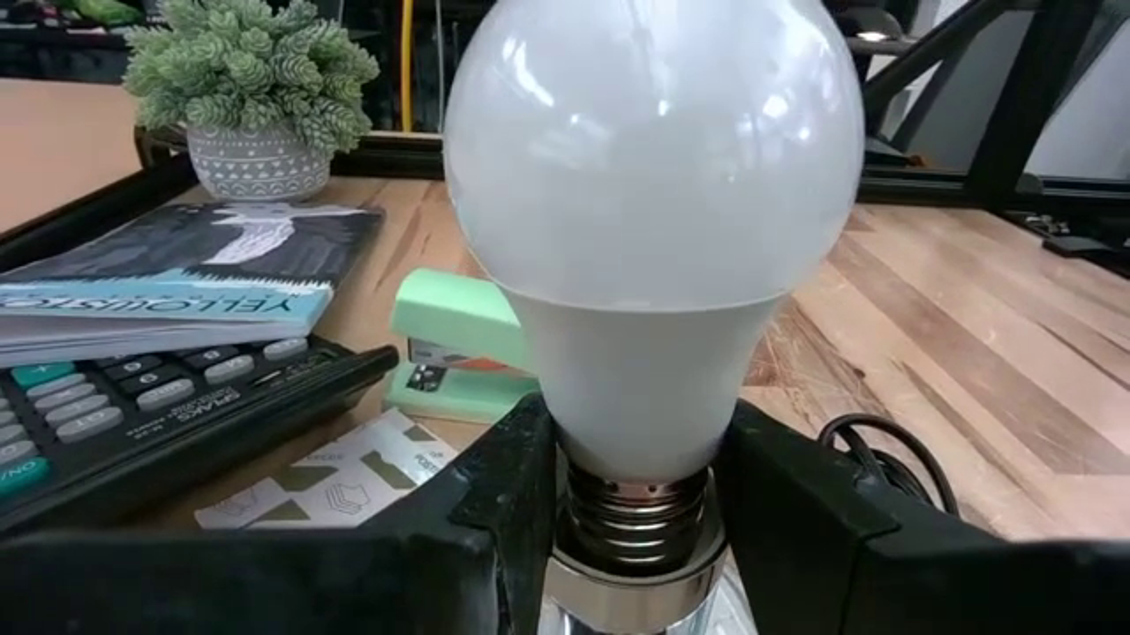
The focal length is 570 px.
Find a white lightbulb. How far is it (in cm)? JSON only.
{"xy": [654, 134], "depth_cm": 6.1}
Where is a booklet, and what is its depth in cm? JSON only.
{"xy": [214, 274], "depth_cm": 27.7}
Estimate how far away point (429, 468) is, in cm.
20.6
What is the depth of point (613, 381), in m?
0.079
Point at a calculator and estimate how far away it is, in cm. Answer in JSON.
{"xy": [124, 425], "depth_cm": 18.1}
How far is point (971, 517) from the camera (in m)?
0.209
